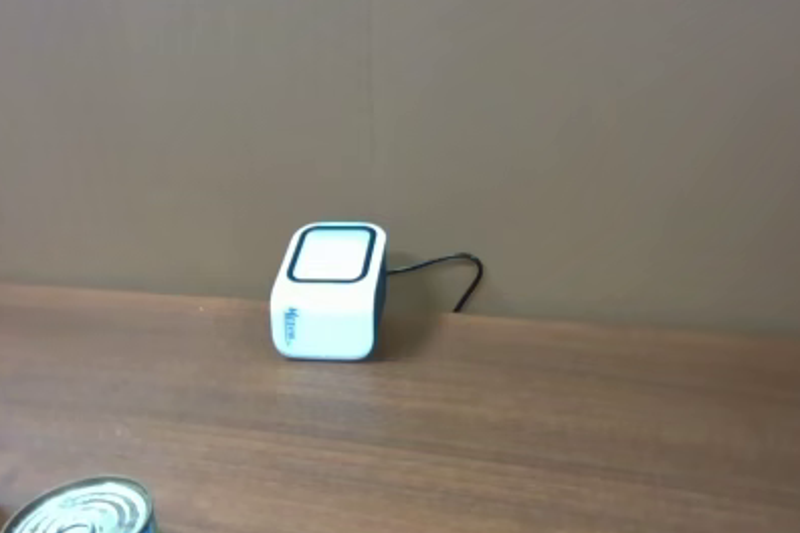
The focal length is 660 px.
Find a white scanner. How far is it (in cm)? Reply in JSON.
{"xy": [328, 291], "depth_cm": 54.7}
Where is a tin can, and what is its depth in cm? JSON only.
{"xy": [93, 513], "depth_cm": 34.5}
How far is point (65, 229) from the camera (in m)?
0.741
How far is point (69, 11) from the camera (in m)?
0.630
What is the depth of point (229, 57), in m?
0.611
